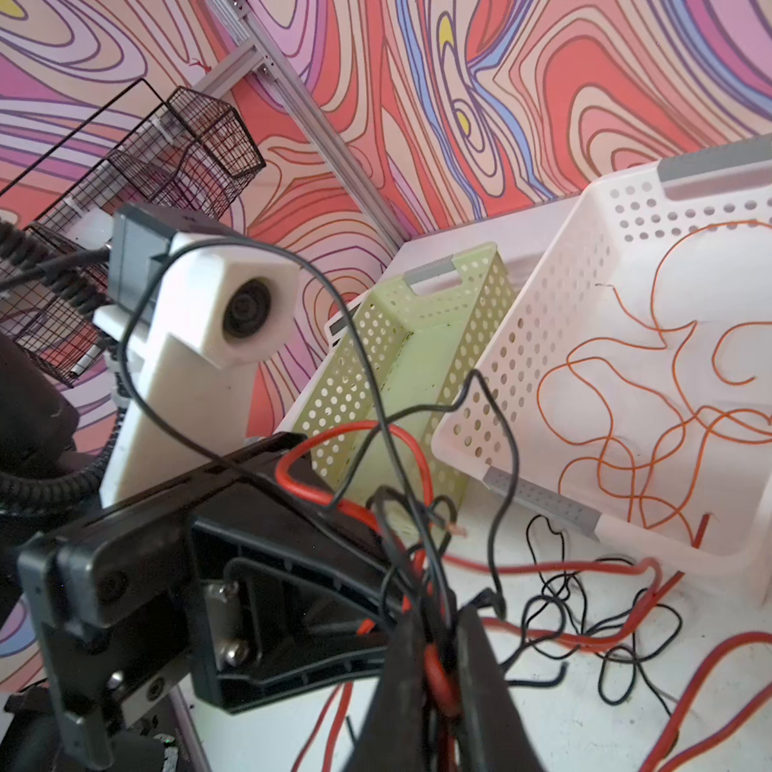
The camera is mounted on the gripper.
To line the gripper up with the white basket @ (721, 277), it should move 24.3 centimeters to the right and 0.1 centimeters up.
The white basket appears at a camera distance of 35.6 centimeters.
